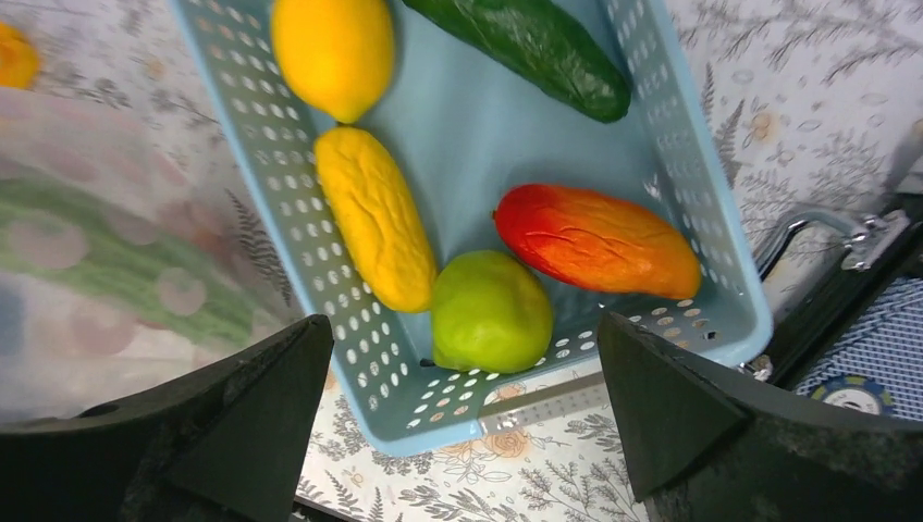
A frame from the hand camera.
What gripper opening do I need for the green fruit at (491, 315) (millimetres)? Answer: About 67 millimetres, judging by the image.
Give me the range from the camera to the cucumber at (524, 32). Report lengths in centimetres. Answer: About 24.1 centimetres.
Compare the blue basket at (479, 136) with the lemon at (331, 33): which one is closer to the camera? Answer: It's the lemon.
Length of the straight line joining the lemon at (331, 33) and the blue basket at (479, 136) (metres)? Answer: 0.102 metres
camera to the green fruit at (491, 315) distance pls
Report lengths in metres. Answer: Depth: 0.245 metres.
